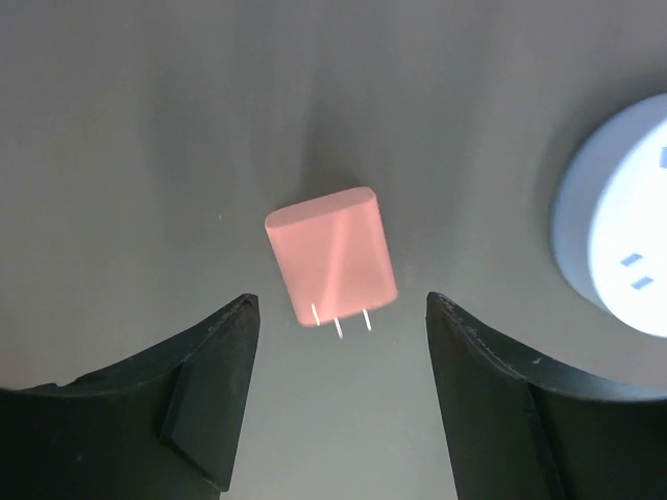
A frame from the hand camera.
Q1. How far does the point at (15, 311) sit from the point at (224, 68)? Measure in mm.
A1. It's about 136 mm.

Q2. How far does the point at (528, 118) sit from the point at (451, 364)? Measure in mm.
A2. It's about 112 mm.

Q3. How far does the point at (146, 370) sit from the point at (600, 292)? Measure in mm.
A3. It's about 170 mm.

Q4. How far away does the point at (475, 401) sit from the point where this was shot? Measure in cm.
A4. I'd say 9.3 cm.

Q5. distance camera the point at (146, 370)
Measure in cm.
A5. I'd say 7.9 cm.

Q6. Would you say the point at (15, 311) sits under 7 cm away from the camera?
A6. no

